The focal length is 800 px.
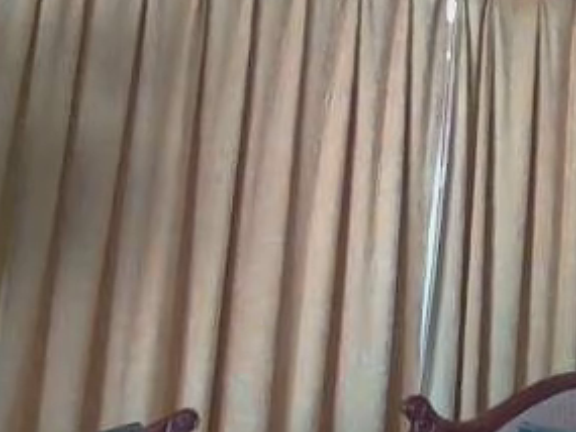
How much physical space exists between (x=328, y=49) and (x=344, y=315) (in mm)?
862

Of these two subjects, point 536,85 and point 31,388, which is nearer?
point 31,388

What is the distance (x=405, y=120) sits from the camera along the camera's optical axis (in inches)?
101.57

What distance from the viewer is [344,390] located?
242.3 centimetres

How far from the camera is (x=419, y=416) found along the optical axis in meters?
1.912

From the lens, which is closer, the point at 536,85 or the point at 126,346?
the point at 126,346

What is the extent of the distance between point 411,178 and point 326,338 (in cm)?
57.5

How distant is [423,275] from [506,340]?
351 mm

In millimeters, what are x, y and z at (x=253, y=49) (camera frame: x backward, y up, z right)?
(-2578, 530, -110)

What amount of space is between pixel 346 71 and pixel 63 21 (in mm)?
904

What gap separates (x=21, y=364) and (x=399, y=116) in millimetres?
1397

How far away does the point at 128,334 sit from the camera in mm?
2392

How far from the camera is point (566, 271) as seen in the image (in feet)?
8.531

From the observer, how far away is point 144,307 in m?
2.404

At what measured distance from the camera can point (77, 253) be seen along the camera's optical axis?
7.923 ft

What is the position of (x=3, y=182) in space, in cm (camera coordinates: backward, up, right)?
(-241.9, 9.9, -86.1)

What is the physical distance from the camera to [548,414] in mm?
1905

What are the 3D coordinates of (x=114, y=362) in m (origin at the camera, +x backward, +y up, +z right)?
(-2.383, -0.442, -0.523)

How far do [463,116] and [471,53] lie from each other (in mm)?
222

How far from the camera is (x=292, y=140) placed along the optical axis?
2.539 m
